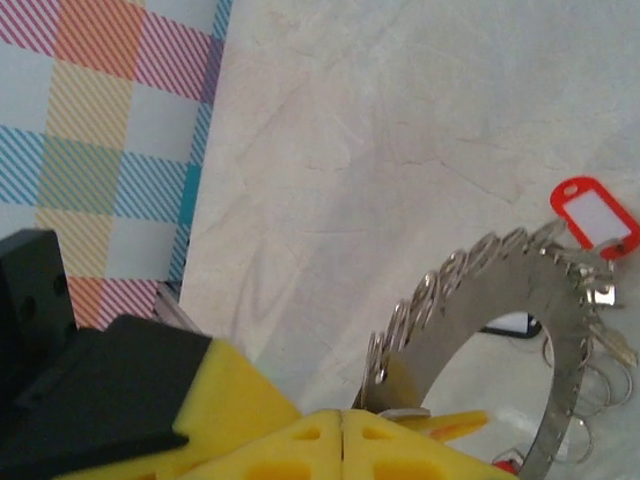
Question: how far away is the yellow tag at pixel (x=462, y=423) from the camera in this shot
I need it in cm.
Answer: Approximately 12cm

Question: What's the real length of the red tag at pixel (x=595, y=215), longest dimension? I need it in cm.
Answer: Approximately 4cm

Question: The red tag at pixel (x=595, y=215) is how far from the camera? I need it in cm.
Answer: Approximately 20cm

